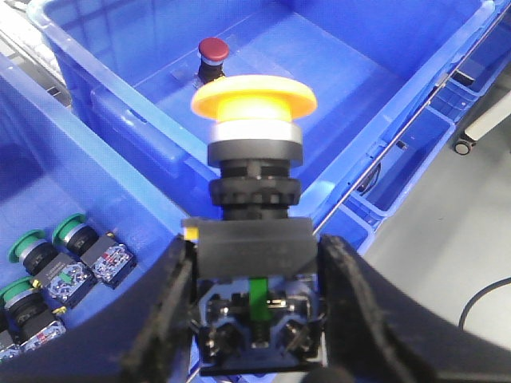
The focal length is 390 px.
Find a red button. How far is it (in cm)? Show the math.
Position in the image: (213, 48)
Endpoints: (199, 49), (228, 49)
Apparent size = 228 − 199 = 29 px
Actual size ≈ 3.7 cm
Depth = focal length × actual size ÷ apparent size = 390 × 3.7 ÷ 29 = 49.8 cm
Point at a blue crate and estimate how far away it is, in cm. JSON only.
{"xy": [126, 52], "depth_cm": 48.0}
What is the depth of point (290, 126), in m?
0.12
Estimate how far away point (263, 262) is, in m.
0.11
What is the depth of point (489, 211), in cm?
151.2
